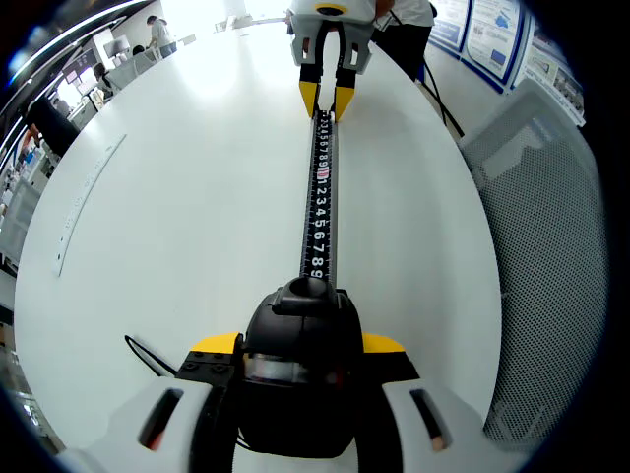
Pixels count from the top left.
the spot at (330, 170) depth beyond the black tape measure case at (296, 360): 10.8 centimeters.
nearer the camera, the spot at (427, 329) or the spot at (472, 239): The spot at (427, 329).
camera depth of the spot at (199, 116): 24.1 centimeters.
